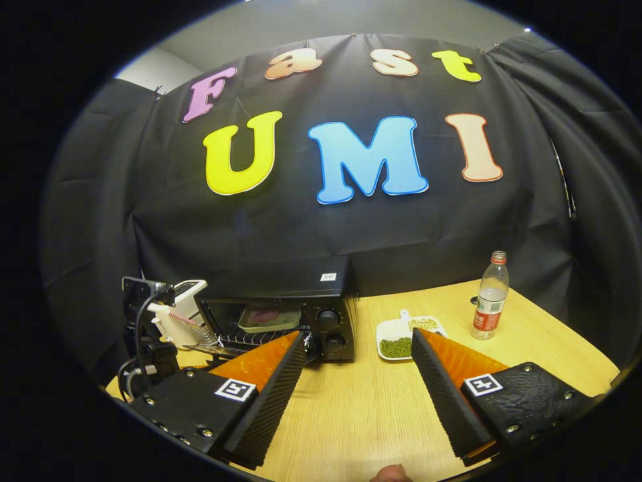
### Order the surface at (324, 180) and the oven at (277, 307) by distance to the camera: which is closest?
The oven at (277, 307)

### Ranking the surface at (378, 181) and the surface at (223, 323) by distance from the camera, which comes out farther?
The surface at (378, 181)

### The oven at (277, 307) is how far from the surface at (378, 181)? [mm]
About 440 millimetres

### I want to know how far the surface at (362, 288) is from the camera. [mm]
About 629 millimetres

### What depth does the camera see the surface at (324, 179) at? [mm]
About 578 millimetres

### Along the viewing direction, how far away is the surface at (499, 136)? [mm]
About 442 millimetres

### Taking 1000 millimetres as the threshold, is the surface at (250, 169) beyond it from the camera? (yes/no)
No

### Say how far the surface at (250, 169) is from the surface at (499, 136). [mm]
About 839 millimetres

